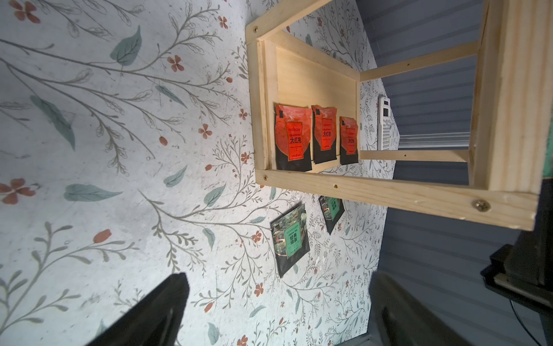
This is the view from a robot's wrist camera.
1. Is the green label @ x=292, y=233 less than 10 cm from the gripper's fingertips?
Nope
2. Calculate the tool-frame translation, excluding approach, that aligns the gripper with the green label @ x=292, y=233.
Right by 2.7 cm / down by 13.8 cm
